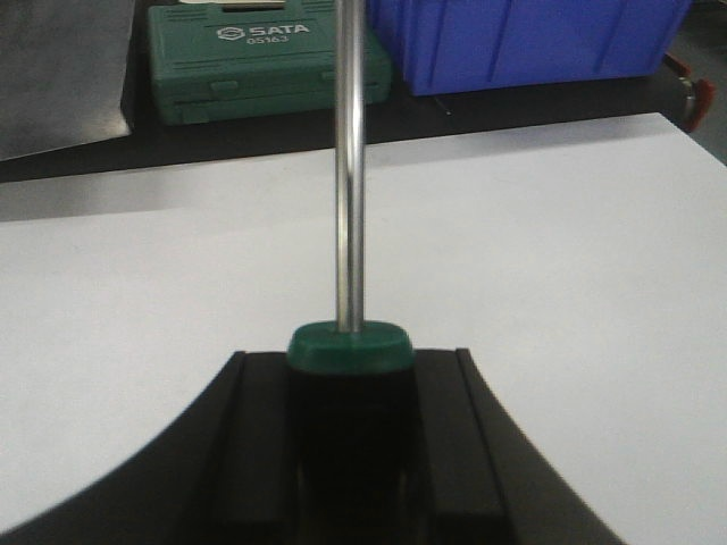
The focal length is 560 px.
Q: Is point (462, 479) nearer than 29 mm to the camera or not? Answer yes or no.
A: no
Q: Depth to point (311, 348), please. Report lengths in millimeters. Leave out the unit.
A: 93
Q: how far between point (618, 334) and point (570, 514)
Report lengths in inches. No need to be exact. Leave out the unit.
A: 24
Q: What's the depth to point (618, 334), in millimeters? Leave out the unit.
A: 605
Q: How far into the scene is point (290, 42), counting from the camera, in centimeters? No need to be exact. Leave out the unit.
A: 85
